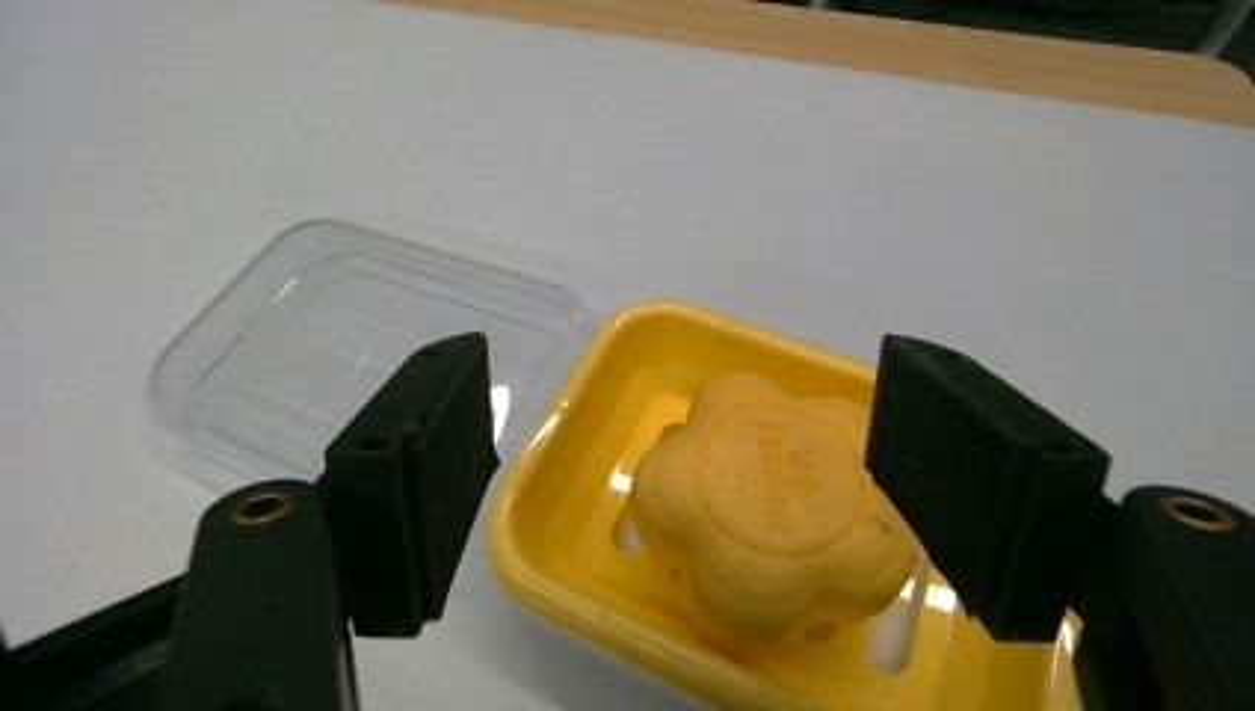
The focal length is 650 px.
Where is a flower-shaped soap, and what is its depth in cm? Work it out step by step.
Location: (771, 519)
Edges: (717, 380), (805, 622)
Size in the image = √((805 - 717)² + (622 - 380)²) = 258 px
True size ≈ 5.8 cm
Distance from the camera = focal length · true size / size in the image = 650 · 5.8 / 258 = 14.6 cm
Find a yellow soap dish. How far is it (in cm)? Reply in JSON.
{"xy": [593, 368], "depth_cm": 17.6}
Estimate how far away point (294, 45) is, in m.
0.357
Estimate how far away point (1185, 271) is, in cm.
23.0
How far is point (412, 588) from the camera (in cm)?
7.0
